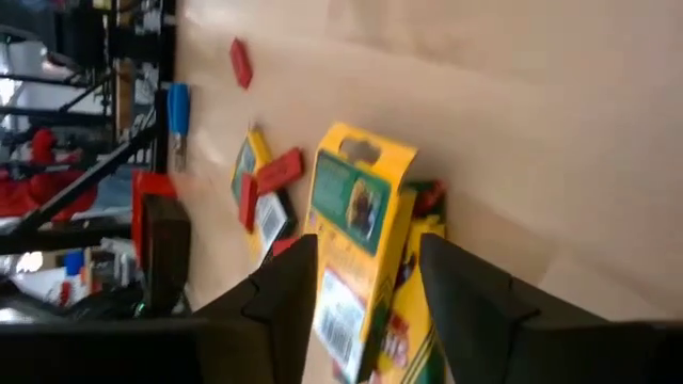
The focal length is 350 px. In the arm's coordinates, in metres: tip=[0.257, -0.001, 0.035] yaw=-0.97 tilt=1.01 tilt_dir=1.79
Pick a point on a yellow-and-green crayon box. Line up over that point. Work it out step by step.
Yellow-and-green crayon box: at (361, 203)
Going straight down, the gripper lands at: (472, 235)
Offset right in the picture ≈ -0.040 m
Offset up in the picture ≈ 0.011 m
Picture right, in the arm's axes = (cos(yaw), sin(yaw)) = (cos(-0.97), sin(-0.97)) = (0.565, -0.825)
Picture up, in the arm's axes = (-sin(yaw), cos(yaw)) = (0.825, 0.565)
Move = offset right × picture right + offset up × picture up = -0.040 × (0.565, -0.825) + 0.011 × (0.825, 0.565) = (-0.014, 0.039) m
New position = tip + move = (0.257, -0.001) + (-0.014, 0.039) = (0.243, 0.038) m
Distance to move = √((-0.014)² + 0.039²) = 0.041 m
Lined up already (within 0.02 m)? 0.041 ≥ 0.02, so no
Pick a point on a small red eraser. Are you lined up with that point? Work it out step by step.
Small red eraser: at (283, 170)
Going straight down, the gripper lands at: (472, 235)
Offset right in the picture ≈ -0.146 m
Offset up in the picture ≈ 0.028 m
Picture right, in the arm's axes = (cos(yaw), sin(yaw)) = (cos(-0.97), sin(-0.97)) = (0.565, -0.825)
Picture up, in the arm's axes = (-sin(yaw), cos(yaw)) = (0.825, 0.565)
Move = offset right × picture right + offset up × picture up = -0.146 × (0.565, -0.825) + 0.028 × (0.825, 0.565) = (-0.059, 0.136) m
New position = tip + move = (0.257, -0.001) + (-0.059, 0.136) = (0.198, 0.135) m
Distance to move = √((-0.059)² + 0.136²) = 0.148 m
Lined up (within 0.02 m)? 0.148 ≥ 0.02, so no
